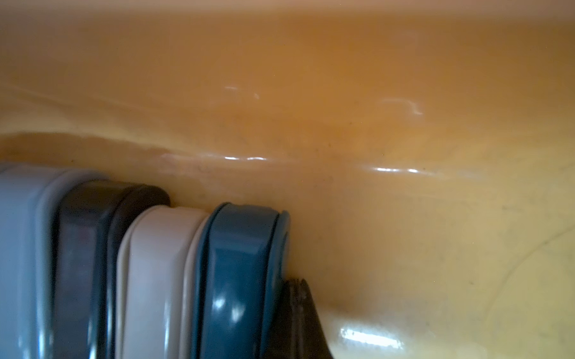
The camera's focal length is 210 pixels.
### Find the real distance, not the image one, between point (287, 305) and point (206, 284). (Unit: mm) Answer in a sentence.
The vector from point (287, 305) to point (206, 284) has a length of 29 mm.

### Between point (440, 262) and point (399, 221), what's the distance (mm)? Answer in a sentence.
The vector from point (440, 262) to point (399, 221) has a length of 25 mm.

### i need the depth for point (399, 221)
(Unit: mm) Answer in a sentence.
The distance from the camera to point (399, 221) comes out to 96 mm.

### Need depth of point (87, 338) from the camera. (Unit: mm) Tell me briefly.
Point (87, 338) sits 77 mm from the camera.

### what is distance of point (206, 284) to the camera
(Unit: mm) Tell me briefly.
The scene depth at point (206, 284) is 74 mm.

